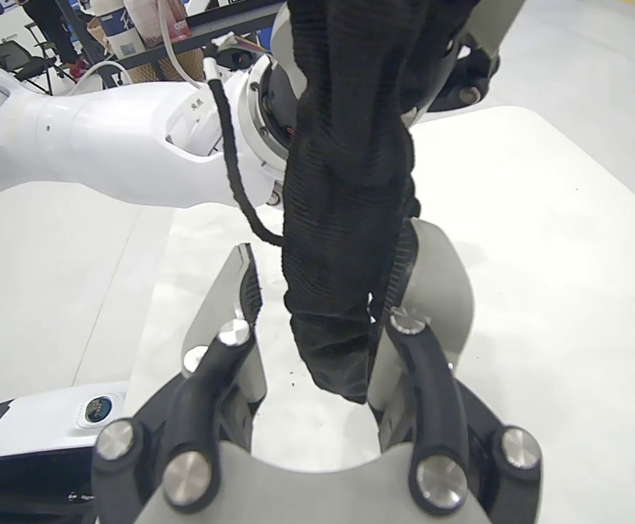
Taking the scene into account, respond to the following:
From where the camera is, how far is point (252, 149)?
0.21 m

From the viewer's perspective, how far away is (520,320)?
1.014ft

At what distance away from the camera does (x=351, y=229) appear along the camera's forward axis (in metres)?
0.09

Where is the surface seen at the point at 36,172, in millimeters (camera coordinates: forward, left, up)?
(298, 258, 81)

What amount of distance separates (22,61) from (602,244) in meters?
5.11

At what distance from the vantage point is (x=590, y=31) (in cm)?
222.0

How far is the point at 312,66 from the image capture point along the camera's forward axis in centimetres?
6.5

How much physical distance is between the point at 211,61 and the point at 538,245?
14.40 inches

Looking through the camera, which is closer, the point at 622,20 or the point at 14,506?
the point at 14,506

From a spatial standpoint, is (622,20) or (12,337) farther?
(622,20)

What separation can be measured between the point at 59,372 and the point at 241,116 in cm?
141.1

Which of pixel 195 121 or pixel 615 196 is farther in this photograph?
pixel 615 196

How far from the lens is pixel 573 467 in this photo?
0.753 ft

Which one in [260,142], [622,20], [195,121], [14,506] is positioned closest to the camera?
[260,142]

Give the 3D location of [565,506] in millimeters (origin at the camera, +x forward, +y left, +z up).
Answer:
(216, -168, -167)

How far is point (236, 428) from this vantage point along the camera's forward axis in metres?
0.08

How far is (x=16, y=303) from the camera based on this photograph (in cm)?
145.9

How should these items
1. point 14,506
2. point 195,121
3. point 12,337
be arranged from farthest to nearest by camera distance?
1. point 12,337
2. point 14,506
3. point 195,121

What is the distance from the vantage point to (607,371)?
0.26 m

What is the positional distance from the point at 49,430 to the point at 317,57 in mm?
851

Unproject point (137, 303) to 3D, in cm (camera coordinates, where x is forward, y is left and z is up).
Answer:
(135.8, 73.3, -16.7)

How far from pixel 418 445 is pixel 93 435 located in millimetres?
742

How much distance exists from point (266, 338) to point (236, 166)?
9.26 inches
